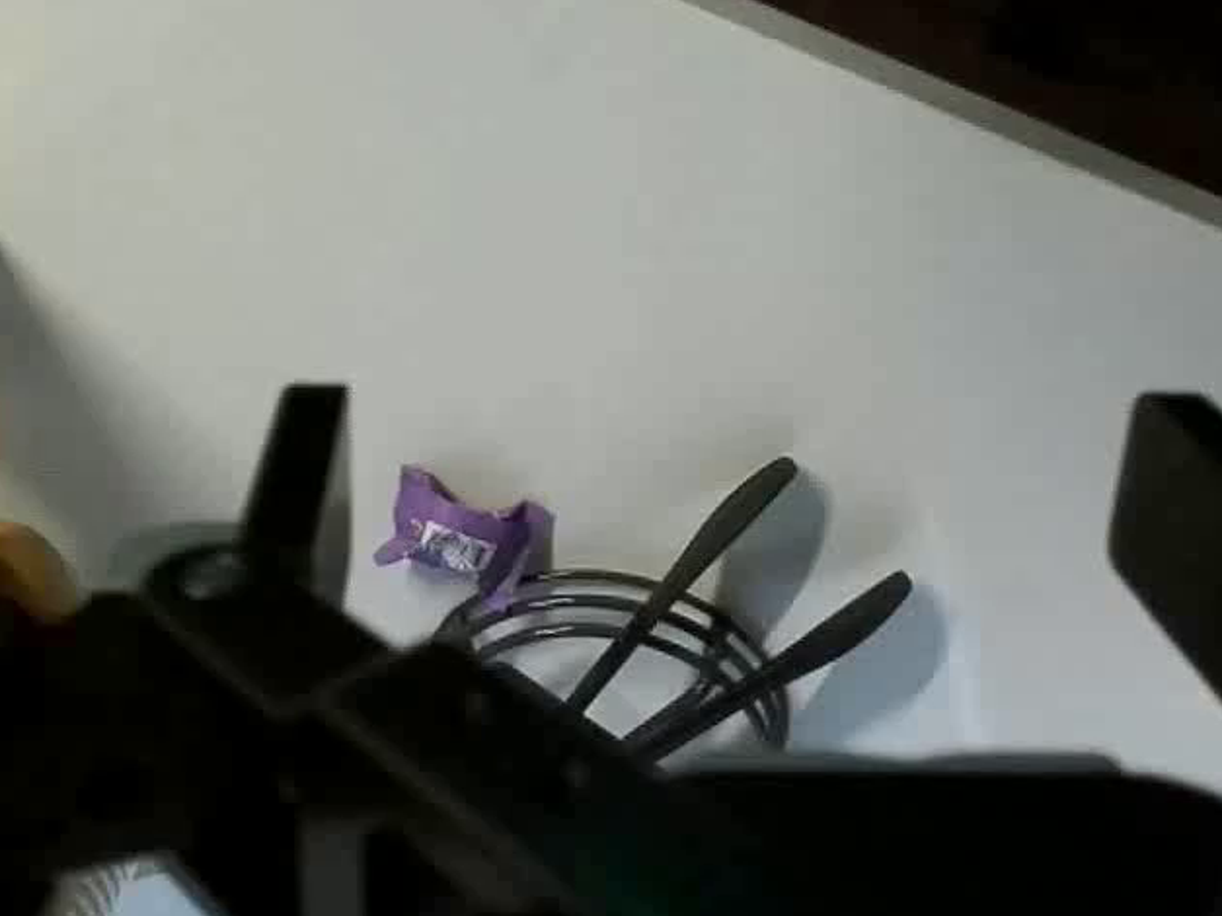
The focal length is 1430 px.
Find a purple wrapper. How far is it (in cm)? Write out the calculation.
Position in the image: (472, 544)
Endpoints: (395, 517), (538, 562)
Size in the image = √((538 - 395)² + (562 - 517)²) = 150 px
Real size ≈ 6.3 cm
Distance from the camera = focal length × real size / size in the image = 1430 × 6.3 / 150 = 60.1 cm
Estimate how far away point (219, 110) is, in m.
0.534
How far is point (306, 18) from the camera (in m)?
0.512
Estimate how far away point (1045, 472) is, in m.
0.553
